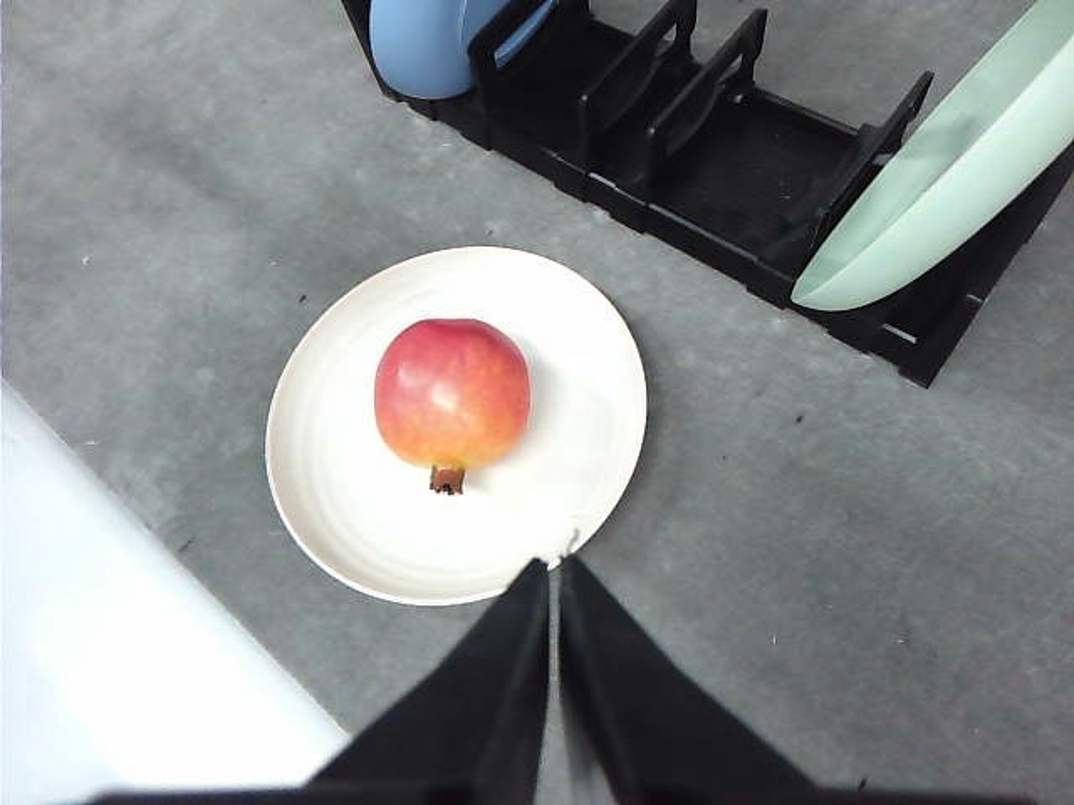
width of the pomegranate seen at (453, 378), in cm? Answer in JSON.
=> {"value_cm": 7.9}
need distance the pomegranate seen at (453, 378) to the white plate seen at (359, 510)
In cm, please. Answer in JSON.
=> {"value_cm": 9.4}
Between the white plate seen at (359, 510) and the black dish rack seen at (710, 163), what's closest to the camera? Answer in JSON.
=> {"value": "white plate"}
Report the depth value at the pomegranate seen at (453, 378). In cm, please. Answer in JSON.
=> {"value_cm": 36.2}
